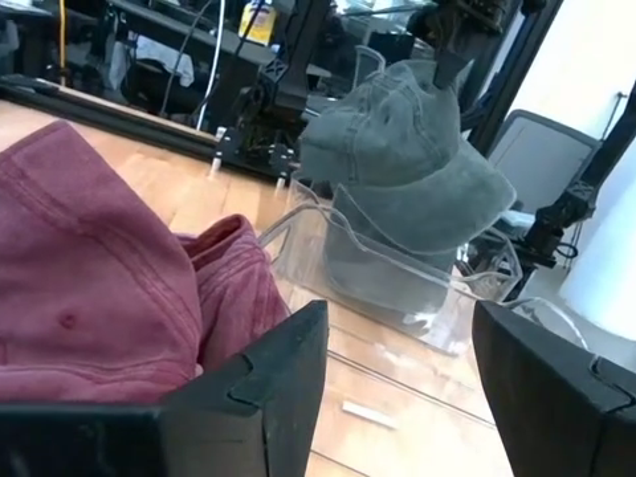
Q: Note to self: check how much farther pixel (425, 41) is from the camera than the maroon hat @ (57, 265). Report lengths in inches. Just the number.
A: 9.8
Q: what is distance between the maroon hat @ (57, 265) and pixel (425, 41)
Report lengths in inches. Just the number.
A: 16.2
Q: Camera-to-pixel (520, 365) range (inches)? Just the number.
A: 2.8
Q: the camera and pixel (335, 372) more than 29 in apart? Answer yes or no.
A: no
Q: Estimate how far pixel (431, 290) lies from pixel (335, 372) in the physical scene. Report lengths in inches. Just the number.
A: 5.1
